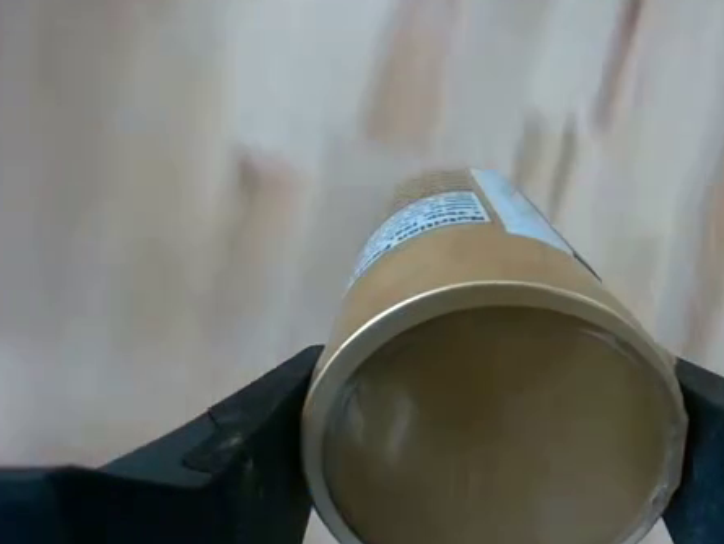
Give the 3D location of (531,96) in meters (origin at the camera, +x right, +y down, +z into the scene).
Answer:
(0.083, -0.085, 0.249)

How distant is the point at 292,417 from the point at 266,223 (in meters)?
0.19

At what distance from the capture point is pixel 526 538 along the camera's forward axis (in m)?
0.08

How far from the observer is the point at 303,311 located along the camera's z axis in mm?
262

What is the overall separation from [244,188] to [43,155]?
0.298 feet

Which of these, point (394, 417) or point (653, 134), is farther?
point (653, 134)

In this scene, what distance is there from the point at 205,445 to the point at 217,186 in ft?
0.67

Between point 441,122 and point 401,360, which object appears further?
point 441,122

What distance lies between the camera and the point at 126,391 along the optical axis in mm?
267

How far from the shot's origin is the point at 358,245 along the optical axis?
25.8 cm

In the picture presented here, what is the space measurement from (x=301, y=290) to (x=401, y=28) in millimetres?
133

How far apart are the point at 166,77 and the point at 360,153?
3.70 inches

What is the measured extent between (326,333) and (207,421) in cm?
18.8

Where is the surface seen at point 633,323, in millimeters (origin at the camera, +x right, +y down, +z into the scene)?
(39, 7, 72)

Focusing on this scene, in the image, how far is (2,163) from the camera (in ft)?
0.84

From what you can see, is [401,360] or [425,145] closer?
[401,360]

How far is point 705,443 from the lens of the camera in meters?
0.07

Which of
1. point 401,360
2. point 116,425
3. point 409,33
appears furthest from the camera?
point 116,425

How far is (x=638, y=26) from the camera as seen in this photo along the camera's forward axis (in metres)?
0.24

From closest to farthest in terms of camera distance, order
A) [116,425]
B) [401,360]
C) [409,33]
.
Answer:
[401,360] < [409,33] < [116,425]

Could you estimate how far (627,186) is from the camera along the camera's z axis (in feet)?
0.83

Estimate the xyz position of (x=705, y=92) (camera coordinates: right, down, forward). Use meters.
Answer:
(0.173, -0.091, 0.247)

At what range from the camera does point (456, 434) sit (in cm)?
8.1
